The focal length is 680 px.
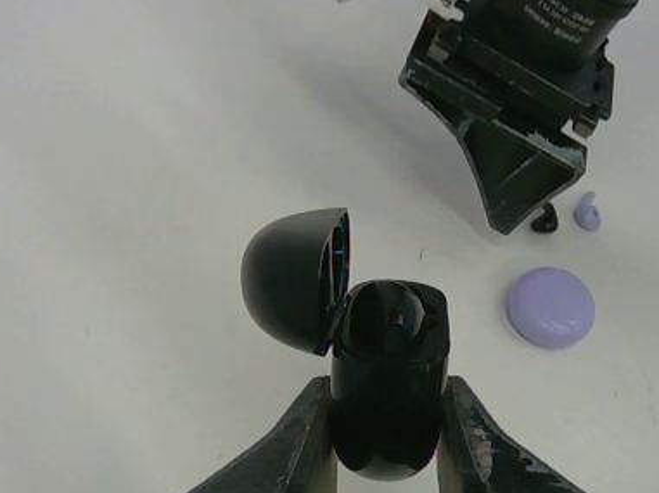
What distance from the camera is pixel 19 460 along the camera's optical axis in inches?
12.53

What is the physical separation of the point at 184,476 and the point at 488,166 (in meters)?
0.216

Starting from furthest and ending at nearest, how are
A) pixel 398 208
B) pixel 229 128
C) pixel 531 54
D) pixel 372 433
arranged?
pixel 229 128
pixel 398 208
pixel 531 54
pixel 372 433

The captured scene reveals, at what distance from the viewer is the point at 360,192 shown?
1.409 feet

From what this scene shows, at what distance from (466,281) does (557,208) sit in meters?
0.091

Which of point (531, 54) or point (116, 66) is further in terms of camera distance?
point (116, 66)

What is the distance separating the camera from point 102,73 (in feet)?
1.574

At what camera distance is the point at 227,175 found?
0.432 metres

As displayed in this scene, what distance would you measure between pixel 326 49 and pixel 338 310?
0.419 m

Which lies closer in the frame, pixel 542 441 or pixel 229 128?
pixel 542 441

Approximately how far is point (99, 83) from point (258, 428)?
0.269 meters

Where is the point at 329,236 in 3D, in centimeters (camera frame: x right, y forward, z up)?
(0.0, 12.2, 0.2)

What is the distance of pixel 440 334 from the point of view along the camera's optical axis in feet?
0.401

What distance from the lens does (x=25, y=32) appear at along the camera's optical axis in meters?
0.500

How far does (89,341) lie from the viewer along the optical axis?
1.173ft

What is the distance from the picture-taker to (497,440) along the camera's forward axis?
102mm

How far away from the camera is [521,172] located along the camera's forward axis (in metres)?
0.346

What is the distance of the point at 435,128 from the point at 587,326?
0.590 feet

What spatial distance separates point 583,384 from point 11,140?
371mm

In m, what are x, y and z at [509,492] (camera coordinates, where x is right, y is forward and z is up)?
(0.023, 0.082, -0.031)

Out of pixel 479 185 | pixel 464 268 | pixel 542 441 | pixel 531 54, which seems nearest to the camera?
pixel 531 54

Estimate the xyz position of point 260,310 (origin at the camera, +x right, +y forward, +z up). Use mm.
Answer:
(-12, 117, -11)

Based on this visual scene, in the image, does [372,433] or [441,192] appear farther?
[441,192]
